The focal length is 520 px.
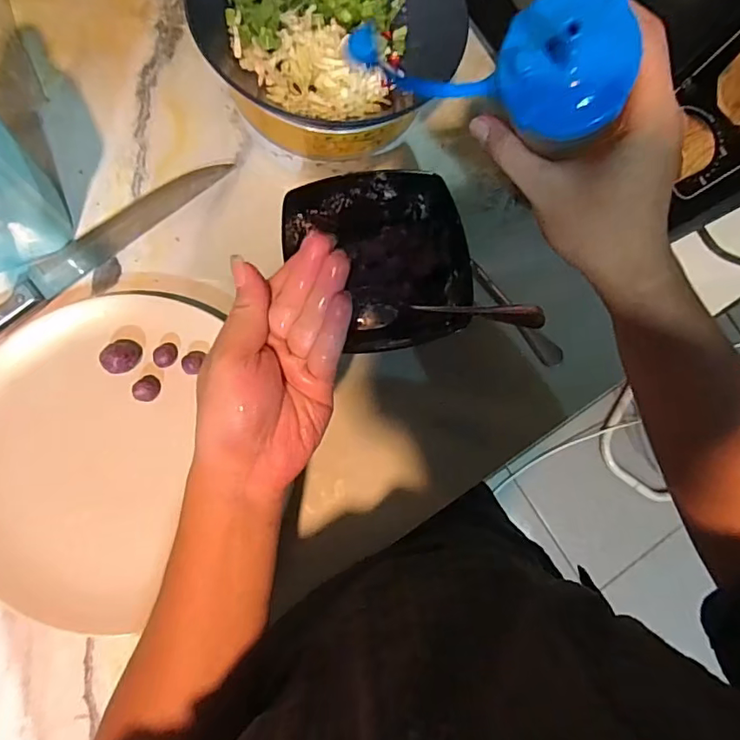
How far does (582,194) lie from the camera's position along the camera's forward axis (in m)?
0.267

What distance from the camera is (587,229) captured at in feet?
0.901

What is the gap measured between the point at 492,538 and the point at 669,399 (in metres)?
0.190

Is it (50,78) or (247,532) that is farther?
(50,78)

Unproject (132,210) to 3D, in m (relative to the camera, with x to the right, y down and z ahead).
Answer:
(-0.204, -0.137, 0.444)

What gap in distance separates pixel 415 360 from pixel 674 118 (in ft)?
0.915

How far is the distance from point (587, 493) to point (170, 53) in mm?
1239

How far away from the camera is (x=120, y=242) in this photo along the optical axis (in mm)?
439

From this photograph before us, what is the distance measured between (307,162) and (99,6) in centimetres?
24.0

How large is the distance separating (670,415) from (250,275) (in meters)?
0.266

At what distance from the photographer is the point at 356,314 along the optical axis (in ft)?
1.462

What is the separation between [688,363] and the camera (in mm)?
294

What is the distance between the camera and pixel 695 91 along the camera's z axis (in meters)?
0.335

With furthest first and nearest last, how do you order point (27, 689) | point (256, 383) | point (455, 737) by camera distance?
point (27, 689)
point (256, 383)
point (455, 737)

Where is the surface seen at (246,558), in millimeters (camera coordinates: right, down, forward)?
(-70, 107, 294)

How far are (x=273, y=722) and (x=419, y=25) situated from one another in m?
0.474

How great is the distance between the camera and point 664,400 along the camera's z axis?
318 mm

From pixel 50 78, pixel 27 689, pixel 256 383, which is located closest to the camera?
pixel 256 383

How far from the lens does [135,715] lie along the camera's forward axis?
287 millimetres

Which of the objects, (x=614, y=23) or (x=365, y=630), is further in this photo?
(x=365, y=630)

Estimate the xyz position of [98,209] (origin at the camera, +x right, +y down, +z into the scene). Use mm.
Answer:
(-230, -136, 438)

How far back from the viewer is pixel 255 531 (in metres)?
0.292

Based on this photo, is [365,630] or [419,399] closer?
[365,630]
